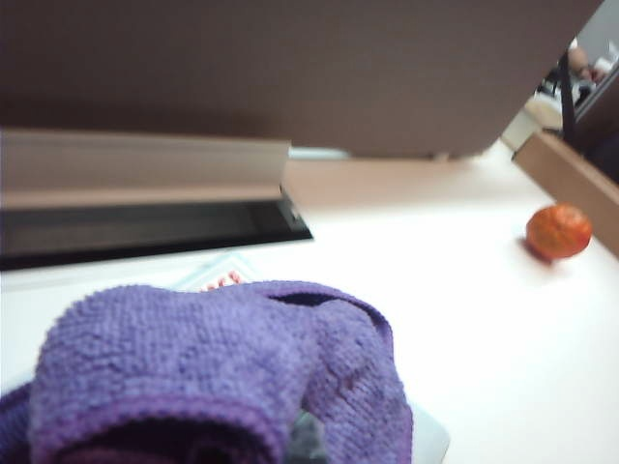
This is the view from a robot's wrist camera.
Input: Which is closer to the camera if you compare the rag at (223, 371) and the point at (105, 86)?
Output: The rag at (223, 371).
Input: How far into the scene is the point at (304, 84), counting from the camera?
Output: ~44.3 cm.
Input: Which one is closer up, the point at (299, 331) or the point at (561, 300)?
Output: The point at (299, 331).
